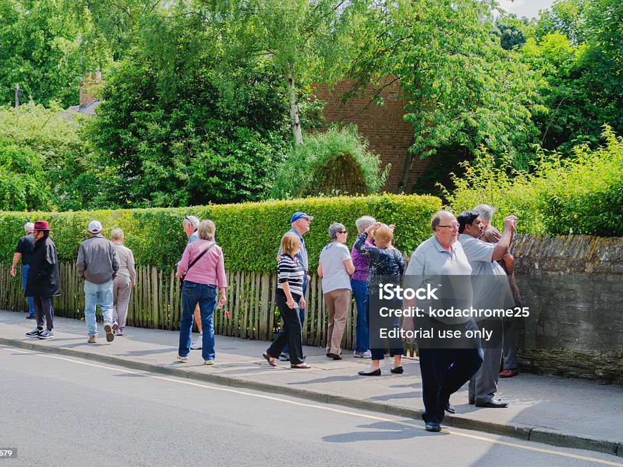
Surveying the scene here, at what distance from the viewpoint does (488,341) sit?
7.74 m

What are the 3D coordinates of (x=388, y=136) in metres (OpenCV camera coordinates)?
(2.68, -3.39, 26.63)

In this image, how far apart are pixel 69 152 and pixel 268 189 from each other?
35.4 feet

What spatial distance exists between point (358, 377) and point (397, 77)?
16980 mm

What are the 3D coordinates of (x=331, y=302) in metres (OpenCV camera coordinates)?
(0.29, 0.99, 10.92)

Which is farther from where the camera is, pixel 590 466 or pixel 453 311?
pixel 453 311

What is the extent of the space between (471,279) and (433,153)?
1528cm

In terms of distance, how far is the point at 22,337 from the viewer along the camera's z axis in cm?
1354

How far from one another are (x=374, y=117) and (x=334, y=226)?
16297mm

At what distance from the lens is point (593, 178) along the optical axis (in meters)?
8.92

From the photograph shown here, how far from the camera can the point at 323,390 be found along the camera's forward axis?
8.66 meters

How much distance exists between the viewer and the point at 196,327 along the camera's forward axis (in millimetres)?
14117

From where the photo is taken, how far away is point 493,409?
7.60 metres

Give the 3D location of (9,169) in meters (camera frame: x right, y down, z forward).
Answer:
(-10.81, -2.30, 27.07)

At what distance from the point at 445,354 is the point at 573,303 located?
2822mm

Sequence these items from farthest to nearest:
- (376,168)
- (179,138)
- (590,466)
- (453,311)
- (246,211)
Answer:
(179,138) → (376,168) → (246,211) → (453,311) → (590,466)

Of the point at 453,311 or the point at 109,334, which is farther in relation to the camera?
the point at 109,334

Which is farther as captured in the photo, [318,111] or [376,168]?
[318,111]

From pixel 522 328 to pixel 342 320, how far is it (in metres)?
2.56

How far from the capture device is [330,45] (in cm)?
2127

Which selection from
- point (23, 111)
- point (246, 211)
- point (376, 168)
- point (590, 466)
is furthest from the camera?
point (23, 111)

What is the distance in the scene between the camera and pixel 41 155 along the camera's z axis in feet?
93.1

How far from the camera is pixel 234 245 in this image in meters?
13.8
